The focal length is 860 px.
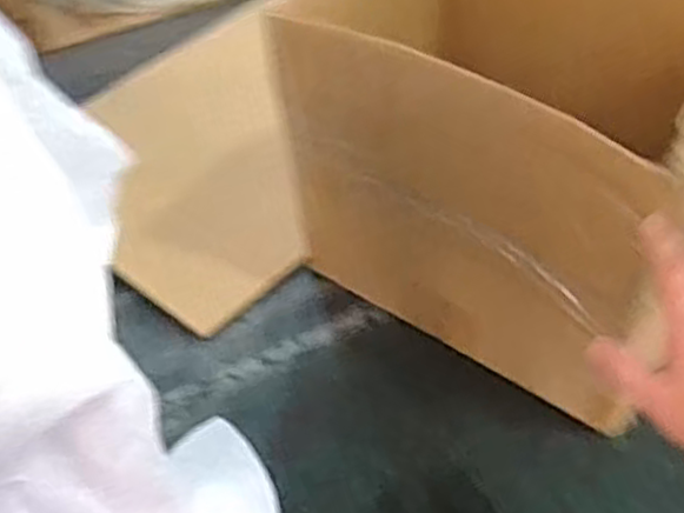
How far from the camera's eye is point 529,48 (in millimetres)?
1031

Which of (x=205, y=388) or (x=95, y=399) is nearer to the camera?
(x=95, y=399)

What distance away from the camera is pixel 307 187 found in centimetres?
95.8

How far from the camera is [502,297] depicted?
0.862 m

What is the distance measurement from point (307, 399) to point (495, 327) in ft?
0.717

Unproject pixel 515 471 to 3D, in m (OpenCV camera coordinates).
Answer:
(0.177, 0.220, 0.853)

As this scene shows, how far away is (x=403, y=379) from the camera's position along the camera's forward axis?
3.072ft

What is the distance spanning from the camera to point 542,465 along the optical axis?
854 millimetres

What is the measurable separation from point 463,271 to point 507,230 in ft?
0.288

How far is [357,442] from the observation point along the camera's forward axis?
893 millimetres

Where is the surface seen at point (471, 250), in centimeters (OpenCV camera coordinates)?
(13.1, -0.5, 85.8)

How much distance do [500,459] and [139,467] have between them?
428mm

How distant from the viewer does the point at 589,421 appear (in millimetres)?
855

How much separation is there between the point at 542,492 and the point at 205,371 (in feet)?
1.317

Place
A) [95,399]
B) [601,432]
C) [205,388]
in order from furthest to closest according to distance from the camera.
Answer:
[205,388] → [601,432] → [95,399]

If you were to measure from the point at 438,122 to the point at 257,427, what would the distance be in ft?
1.234

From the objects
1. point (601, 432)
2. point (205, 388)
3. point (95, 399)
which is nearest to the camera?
point (95, 399)

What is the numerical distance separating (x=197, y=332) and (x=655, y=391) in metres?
0.625

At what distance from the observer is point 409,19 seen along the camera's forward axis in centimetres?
116.8

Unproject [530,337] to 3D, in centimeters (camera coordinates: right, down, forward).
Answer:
(19.4, 8.4, 86.6)

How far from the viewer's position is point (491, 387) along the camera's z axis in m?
0.914

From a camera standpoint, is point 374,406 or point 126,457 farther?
point 374,406
